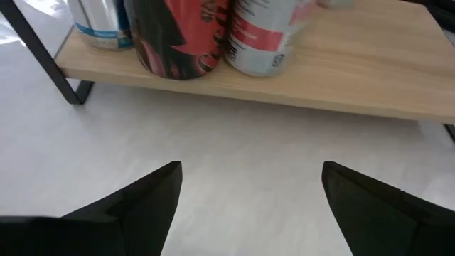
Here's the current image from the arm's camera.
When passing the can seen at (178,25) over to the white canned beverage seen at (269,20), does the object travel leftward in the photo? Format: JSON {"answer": "no"}
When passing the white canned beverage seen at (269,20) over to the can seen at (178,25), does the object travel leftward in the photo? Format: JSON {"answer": "yes"}
